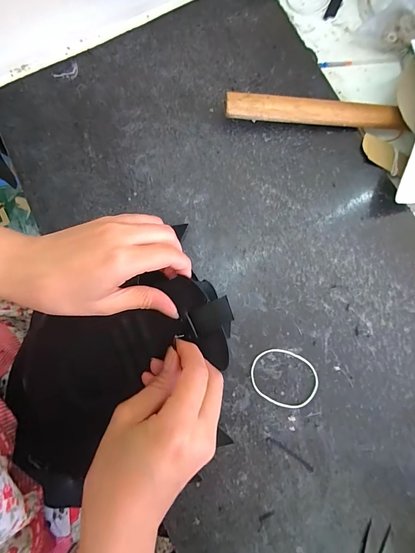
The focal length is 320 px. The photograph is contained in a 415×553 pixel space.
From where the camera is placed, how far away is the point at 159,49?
34.4cm

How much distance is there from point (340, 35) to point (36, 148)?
1.205 ft

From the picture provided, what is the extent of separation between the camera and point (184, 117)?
1.097 ft

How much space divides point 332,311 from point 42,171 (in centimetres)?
32.5

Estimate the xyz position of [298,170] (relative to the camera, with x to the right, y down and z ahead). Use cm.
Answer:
(9.4, -11.1, 32.7)

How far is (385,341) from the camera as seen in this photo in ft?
1.024

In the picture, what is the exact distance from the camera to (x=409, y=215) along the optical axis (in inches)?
12.78

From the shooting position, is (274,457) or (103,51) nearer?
(274,457)

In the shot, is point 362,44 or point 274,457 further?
point 362,44

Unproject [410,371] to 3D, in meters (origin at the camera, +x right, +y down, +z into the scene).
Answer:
(0.188, 0.085, 0.310)

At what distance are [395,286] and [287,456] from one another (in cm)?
18.7

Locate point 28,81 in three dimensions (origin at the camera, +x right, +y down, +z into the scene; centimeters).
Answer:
(-19.9, -21.8, 34.2)

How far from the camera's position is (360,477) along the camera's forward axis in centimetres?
30.2

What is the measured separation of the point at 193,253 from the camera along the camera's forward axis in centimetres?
32.3

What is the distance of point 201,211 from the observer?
32.6 centimetres

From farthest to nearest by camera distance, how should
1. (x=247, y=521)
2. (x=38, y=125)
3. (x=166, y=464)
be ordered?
(x=38, y=125) → (x=247, y=521) → (x=166, y=464)

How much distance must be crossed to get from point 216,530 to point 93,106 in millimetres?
424

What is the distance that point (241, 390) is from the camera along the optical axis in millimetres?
310

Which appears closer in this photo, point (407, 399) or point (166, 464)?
point (166, 464)

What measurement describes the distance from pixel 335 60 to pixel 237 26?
0.119 m

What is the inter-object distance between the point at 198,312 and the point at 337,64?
325mm

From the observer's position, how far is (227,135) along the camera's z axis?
0.331 meters

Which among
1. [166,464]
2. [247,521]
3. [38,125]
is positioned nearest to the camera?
[166,464]
